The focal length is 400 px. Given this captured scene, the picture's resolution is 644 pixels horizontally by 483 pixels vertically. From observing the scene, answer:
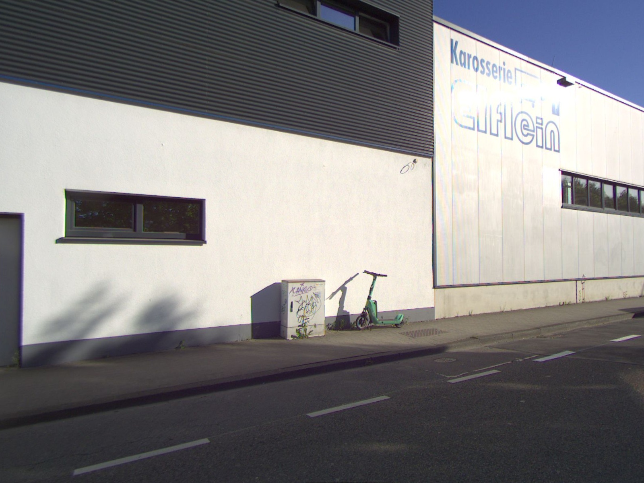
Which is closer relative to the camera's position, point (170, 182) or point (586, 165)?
point (170, 182)

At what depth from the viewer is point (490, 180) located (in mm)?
10808

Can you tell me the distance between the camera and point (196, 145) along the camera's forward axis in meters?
7.03

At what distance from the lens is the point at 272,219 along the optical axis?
25.2 ft

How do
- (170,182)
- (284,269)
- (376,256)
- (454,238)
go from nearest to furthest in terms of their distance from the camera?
1. (170,182)
2. (284,269)
3. (376,256)
4. (454,238)

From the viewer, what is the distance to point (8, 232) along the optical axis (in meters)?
6.00

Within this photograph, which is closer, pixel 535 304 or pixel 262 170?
pixel 262 170

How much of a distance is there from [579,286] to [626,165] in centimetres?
561

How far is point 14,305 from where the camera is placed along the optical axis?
598 cm

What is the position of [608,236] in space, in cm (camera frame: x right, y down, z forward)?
(1062, -17, 1403)

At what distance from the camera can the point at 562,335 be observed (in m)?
7.55

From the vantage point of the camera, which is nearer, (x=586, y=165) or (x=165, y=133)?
(x=165, y=133)

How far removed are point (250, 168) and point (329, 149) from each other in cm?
180

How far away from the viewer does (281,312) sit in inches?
290

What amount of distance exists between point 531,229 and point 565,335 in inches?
194

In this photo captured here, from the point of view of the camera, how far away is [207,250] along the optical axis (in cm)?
709

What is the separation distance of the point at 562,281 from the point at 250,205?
1064 centimetres

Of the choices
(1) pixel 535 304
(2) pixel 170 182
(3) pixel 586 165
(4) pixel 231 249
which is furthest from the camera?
(3) pixel 586 165

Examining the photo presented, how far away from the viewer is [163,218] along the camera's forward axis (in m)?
10.0

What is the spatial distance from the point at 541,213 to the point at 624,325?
4.55 m

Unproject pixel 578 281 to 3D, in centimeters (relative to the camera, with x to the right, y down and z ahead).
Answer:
(876, 133, 1297)

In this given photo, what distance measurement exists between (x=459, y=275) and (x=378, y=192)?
126 inches

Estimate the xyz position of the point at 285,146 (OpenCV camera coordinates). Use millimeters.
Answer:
(-705, -1790, 7831)
